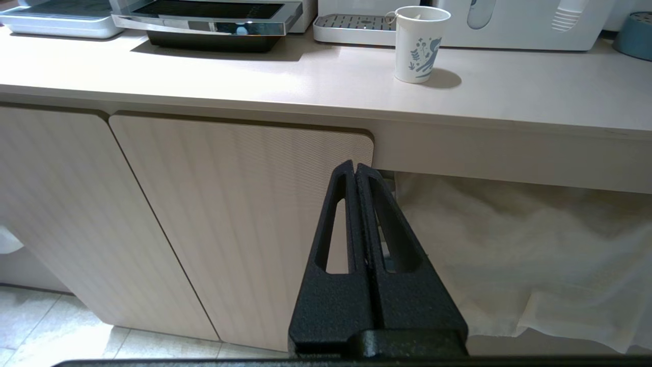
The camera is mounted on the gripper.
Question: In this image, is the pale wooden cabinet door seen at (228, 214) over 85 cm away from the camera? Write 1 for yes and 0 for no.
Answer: 0

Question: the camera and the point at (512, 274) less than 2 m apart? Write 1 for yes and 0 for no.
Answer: 1

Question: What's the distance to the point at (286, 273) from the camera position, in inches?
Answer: It's roughly 28.1 in from the lens.

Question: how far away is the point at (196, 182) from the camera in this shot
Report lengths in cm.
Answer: Somewhere near 55.8 cm.

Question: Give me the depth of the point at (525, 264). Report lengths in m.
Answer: 0.722 m from the camera.

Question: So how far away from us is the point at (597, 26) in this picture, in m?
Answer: Around 0.550 m.

